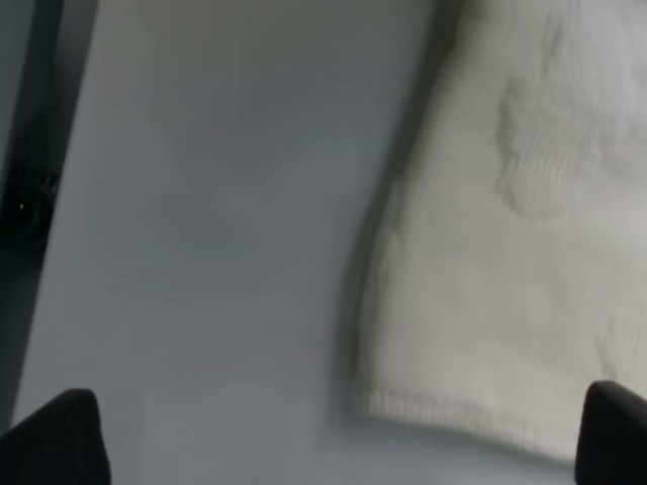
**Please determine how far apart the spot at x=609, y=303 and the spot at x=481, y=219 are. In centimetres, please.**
about 4.2 cm

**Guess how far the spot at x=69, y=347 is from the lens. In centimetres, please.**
about 16.1 cm

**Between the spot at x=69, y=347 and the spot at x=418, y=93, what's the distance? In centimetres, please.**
about 11.1 cm

